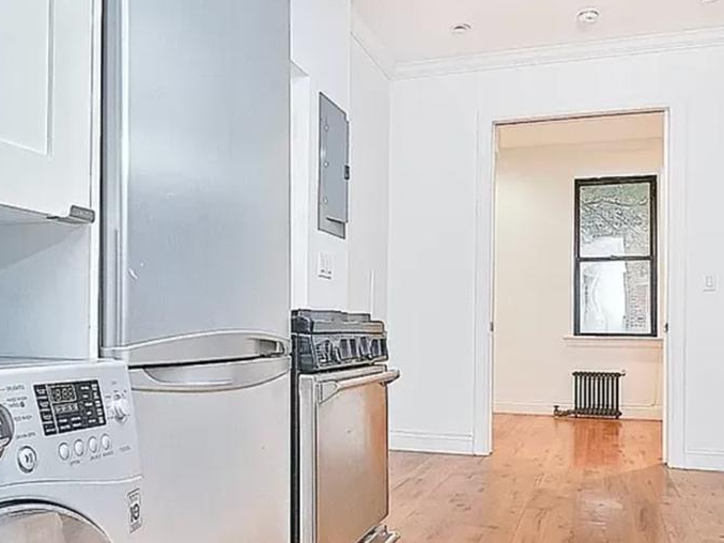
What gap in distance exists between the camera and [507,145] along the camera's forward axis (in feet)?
26.5

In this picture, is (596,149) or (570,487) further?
(596,149)

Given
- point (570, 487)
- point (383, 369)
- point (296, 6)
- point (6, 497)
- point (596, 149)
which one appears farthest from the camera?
point (596, 149)

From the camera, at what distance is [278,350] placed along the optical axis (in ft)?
5.61

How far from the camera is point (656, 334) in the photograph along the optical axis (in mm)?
7799

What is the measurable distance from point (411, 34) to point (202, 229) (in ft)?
13.4

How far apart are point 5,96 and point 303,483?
1.09 m

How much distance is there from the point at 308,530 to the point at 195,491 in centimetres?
56

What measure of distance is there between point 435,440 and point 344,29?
2802 millimetres

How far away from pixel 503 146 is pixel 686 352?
3.53m

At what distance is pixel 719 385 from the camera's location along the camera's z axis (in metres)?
5.01

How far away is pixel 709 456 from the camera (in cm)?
500

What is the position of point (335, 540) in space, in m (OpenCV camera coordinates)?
(-0.06, 0.62, 1.95)

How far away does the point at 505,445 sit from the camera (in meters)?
5.98

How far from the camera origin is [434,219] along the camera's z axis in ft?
18.4

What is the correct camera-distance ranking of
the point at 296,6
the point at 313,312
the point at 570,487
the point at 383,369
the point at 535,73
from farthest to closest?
the point at 535,73 → the point at 570,487 → the point at 296,6 → the point at 383,369 → the point at 313,312

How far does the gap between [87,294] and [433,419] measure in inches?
182

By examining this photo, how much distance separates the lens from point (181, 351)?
1.29 metres

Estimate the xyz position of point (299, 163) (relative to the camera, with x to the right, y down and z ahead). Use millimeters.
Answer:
(-251, -436, 3407)

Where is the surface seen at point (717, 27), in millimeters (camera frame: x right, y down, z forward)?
(2069, -1426, 4997)

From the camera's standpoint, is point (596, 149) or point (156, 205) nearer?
point (156, 205)

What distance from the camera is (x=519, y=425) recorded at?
7.11m

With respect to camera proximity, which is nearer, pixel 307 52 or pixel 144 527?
pixel 144 527
